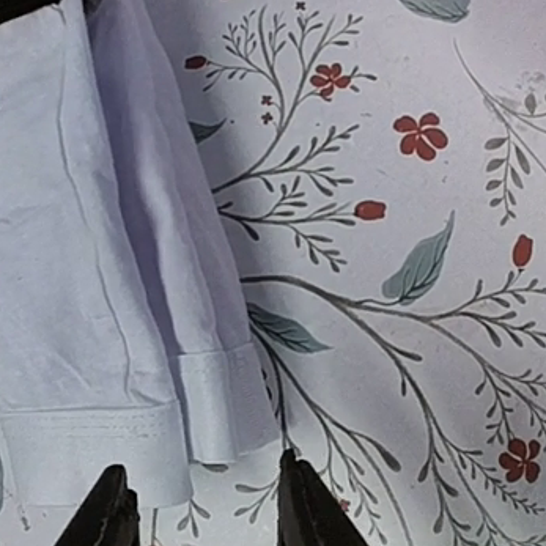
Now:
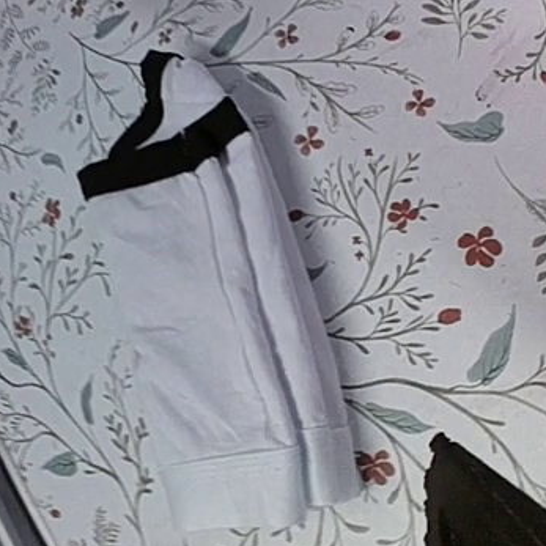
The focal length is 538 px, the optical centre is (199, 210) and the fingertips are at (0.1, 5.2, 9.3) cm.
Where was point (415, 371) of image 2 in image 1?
[316, 271]
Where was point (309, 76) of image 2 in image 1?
out of view
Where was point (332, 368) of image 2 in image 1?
[228, 258]
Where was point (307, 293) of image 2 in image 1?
[191, 162]
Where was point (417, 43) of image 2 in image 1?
out of view
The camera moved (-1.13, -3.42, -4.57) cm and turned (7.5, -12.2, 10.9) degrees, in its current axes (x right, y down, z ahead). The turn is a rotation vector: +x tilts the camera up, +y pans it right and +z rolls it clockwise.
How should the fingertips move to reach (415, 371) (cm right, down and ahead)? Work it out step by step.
In image 1: (316, 271)
Lens distortion: too large to triangulate
Depth ≈ 19.2 cm
Right of the camera ≈ 8.4 cm
Down from the camera ≈ 6.3 cm
Offset = (right, down, depth) - fingertips = (8.4, 6.3, 19.2) - (0.1, 5.2, 9.3) = (8.3, 1.1, 9.9) cm
Between the fingers? no
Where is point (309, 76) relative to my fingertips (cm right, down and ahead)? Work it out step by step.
In image 1: out of view, so can't triangulate
Depth ≈ 25.3 cm
Right of the camera ≈ 5.4 cm
Down from the camera ≈ -6.5 cm
Offset = (right, down, depth) - fingertips = (5.4, -6.5, 25.3) - (0.1, 5.2, 9.3) = (5.3, -11.7, 16.0) cm
Between the fingers? no
